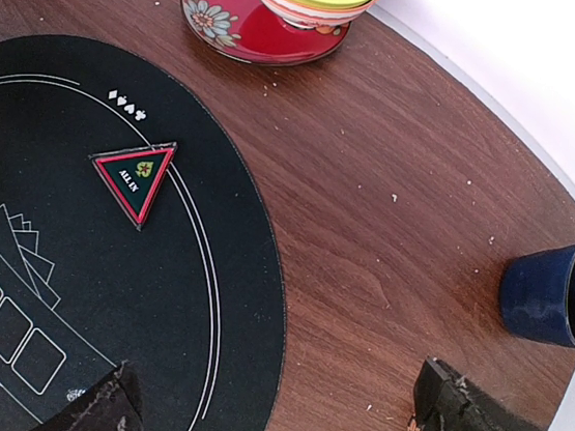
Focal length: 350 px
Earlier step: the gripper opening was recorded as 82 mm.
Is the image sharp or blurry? Fairly sharp
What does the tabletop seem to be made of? Wood or wood-look laminate
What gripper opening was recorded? The recorded gripper opening was 82 mm.
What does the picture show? A dark wood-look surface holds a black poker-themed mat with a triangular ALL IN marker, a red floral dish with other dishware on it, and a blue cup-like object, with dark gripper fingers at the bottom edge.
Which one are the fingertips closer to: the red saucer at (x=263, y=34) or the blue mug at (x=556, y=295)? the blue mug
